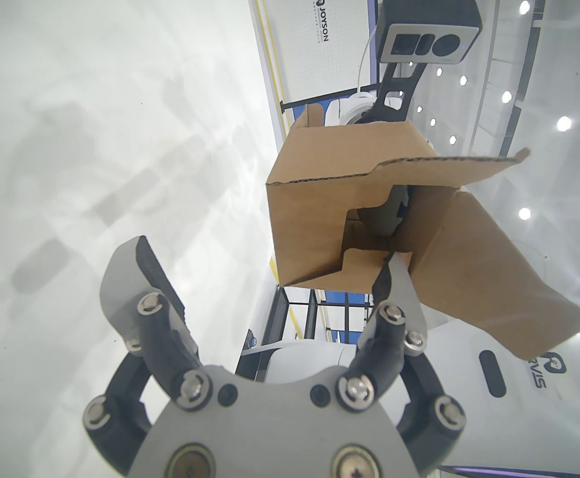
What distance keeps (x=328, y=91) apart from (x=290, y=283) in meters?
3.053

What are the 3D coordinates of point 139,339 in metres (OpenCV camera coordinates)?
(-0.043, 0.030, 0.066)

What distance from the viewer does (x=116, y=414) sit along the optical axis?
59mm

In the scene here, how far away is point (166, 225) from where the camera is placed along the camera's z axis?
22.8 cm

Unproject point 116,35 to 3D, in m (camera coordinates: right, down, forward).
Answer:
(-0.136, -0.176, 0.165)

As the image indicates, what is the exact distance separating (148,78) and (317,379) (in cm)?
27.9

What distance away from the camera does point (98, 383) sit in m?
0.154

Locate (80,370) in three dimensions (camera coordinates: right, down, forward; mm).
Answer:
(-140, 91, 143)

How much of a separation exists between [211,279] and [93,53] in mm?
260

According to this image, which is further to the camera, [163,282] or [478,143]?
[478,143]

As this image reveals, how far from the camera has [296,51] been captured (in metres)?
2.311

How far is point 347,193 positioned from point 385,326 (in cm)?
5.6

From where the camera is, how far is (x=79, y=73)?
141 millimetres

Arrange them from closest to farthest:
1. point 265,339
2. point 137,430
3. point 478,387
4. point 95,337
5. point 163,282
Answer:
point 137,430 < point 163,282 < point 95,337 < point 478,387 < point 265,339

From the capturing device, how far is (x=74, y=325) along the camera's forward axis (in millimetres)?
141

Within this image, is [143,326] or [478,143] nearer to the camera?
[143,326]

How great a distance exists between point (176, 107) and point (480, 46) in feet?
20.649

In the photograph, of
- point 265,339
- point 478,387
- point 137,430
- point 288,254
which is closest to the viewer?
point 137,430

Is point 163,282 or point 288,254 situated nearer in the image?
point 163,282

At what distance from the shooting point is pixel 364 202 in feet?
0.324

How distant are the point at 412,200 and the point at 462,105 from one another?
641.2 cm

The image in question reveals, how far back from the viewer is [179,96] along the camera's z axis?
0.243m

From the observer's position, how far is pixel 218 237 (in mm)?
328
